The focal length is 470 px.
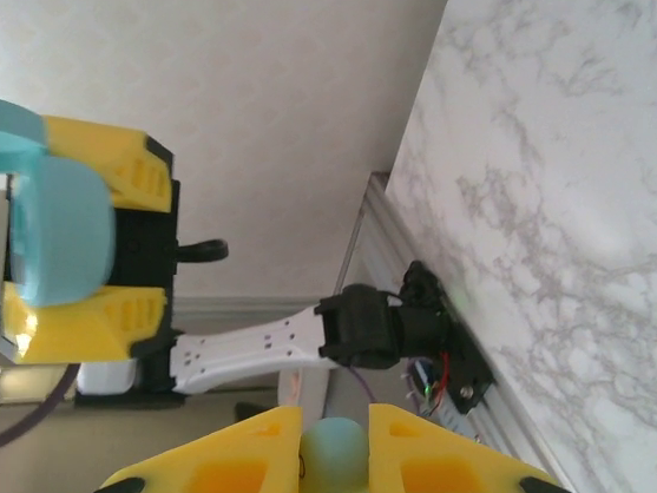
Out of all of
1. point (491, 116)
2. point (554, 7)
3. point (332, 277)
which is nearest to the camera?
point (554, 7)

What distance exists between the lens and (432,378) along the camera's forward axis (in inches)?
21.49

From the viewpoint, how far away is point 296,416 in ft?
0.275

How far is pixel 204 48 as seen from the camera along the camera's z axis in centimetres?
59.2

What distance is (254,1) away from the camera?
1.890ft

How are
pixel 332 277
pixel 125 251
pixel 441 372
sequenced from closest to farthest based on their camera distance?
pixel 125 251 < pixel 441 372 < pixel 332 277

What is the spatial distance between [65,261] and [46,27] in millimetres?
556

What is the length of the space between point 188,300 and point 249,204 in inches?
8.62

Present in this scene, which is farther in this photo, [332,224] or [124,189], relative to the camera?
[332,224]

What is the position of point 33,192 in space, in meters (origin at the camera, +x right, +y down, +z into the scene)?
(-0.069, -0.012, 0.108)

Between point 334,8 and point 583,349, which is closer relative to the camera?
point 583,349

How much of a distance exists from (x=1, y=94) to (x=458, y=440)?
2.215 feet

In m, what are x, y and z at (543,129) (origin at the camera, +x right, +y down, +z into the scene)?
(0.194, -0.106, 0.417)

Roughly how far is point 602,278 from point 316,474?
1.134 feet

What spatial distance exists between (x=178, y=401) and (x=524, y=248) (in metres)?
0.400

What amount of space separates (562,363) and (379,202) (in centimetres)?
41.3

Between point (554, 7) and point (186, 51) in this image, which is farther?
point (186, 51)

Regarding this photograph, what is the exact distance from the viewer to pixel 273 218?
0.777 m

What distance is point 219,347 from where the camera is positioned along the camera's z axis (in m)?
0.532

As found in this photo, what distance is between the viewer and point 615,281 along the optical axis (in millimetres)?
343

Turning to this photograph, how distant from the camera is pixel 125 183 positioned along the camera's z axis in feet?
0.500

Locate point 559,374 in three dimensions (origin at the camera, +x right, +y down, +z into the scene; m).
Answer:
(0.196, 0.108, 0.390)

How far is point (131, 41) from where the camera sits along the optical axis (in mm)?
564
